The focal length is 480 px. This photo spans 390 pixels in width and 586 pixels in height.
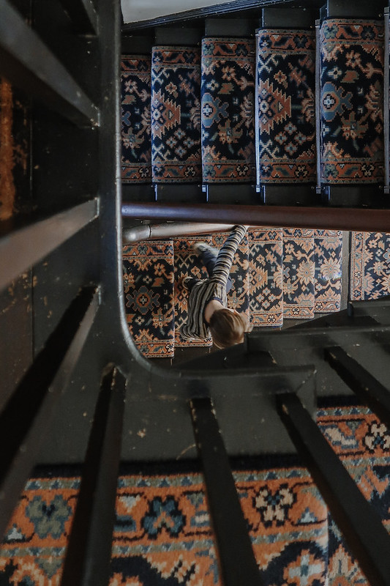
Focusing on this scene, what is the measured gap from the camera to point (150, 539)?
0.97 metres

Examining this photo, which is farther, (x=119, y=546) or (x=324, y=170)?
(x=324, y=170)

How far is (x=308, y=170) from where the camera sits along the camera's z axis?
2465 mm

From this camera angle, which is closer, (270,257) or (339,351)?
(339,351)

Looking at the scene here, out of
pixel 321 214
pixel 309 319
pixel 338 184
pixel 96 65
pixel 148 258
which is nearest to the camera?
pixel 96 65

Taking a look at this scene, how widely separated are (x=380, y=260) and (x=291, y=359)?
130 inches

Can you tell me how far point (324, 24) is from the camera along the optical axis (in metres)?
2.25

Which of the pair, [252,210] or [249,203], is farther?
[249,203]

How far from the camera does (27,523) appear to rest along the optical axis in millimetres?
958

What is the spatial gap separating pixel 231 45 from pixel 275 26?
265 millimetres

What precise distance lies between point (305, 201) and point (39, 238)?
2156 mm

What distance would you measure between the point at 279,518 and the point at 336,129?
1.79 m

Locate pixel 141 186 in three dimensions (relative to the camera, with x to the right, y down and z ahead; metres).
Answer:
(-0.33, -0.67, 3.00)

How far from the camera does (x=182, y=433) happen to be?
3.26 ft

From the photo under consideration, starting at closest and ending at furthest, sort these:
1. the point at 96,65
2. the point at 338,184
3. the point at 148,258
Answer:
the point at 96,65
the point at 338,184
the point at 148,258

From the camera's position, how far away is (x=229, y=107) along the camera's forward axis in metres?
2.63

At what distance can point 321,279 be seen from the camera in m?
4.04

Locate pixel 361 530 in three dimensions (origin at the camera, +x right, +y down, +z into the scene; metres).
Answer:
(0.20, 0.29, 0.58)

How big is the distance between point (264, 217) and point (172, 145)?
1.06 meters

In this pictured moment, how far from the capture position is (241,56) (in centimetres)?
261

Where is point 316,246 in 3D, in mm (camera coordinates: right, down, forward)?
(1004, -384, 3959)

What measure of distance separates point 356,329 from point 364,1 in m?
1.87

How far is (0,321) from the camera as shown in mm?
794
